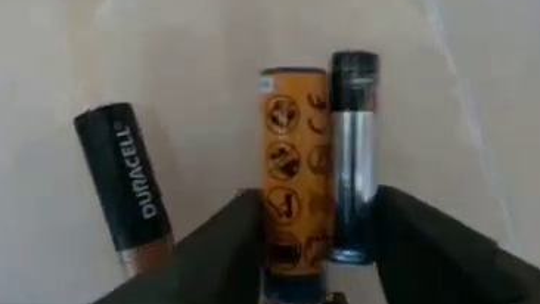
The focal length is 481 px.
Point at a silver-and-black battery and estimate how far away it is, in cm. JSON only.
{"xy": [353, 154], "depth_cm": 9.8}
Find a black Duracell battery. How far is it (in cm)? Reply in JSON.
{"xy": [127, 186], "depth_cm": 10.9}
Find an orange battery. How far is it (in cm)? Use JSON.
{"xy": [291, 185], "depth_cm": 9.6}
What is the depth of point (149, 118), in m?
0.129
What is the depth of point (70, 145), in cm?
12.8
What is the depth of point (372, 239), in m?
0.099
